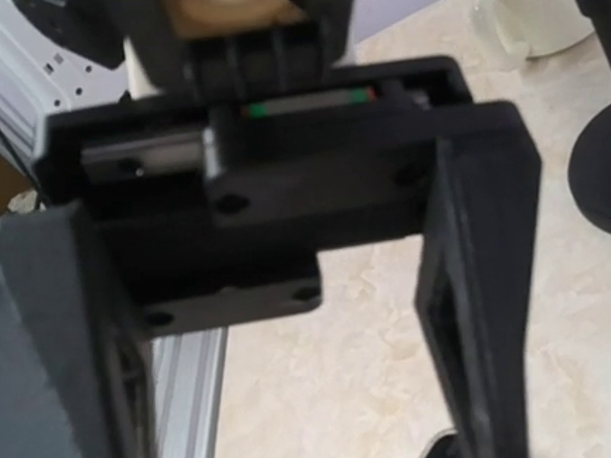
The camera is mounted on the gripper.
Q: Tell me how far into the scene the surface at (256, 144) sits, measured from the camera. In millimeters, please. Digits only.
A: 146
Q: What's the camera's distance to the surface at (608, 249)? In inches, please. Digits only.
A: 15.2
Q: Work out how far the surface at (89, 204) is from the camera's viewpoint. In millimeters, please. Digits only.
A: 159
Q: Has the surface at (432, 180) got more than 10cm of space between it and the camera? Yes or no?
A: yes
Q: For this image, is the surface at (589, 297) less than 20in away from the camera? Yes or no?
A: yes
